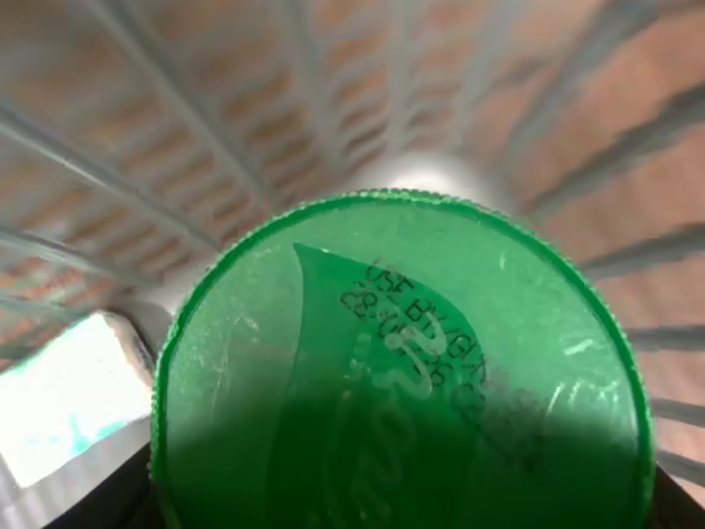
(1) which is nearer, the surface at [31, 54] or the surface at [333, 375]
Tell me briefly.
Solution: Looks like the surface at [333, 375].
(2) If you stretched a string from the surface at [704, 341] straight to the green lid at [399, 376], how long would it be? Round it. Tell me briefly.
Solution: Roughly 15 cm.
(3) Which is further into the scene, the green lid at [399, 376] or the surface at [201, 23]? Answer in a sentence.
Solution: That's the surface at [201, 23].
(4) Give the depth of the surface at [446, 71] relative to the camera. Round it. Tell me briefly.
Solution: Maybe 18 cm.
